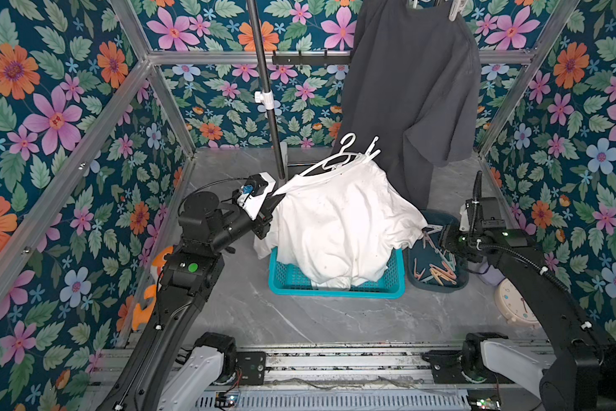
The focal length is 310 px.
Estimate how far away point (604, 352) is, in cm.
41.4
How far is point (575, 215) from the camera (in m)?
0.839
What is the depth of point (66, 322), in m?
0.683
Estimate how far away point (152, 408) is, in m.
0.413
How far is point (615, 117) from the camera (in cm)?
71.5
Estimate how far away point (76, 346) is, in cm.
70.8
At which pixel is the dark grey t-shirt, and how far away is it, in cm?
(411, 93), 71.0 cm
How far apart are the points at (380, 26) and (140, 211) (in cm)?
87.2
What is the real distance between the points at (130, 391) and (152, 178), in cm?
75.5
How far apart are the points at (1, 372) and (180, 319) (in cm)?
38.9
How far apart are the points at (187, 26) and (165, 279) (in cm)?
73.1
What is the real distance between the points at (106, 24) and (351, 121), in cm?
70.3
